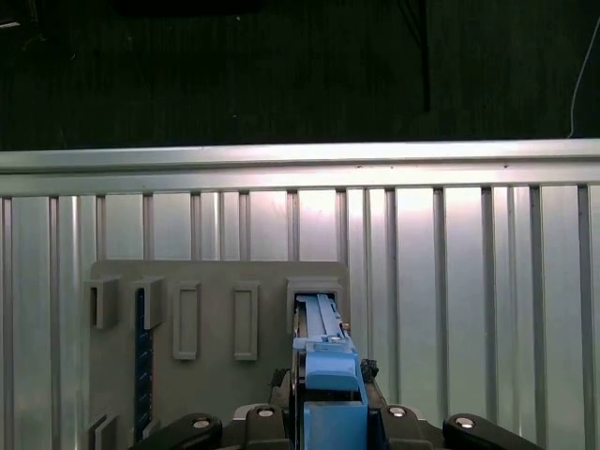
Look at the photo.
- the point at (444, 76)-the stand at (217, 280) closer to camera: stand at (217, 280)
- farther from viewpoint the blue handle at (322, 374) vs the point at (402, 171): point at (402, 171)
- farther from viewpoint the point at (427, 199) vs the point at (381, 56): point at (381, 56)
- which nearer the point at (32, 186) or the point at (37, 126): point at (32, 186)
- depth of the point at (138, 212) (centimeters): 30.1
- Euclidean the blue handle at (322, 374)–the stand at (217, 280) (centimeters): 18.7
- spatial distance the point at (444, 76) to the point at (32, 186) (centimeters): 113.0
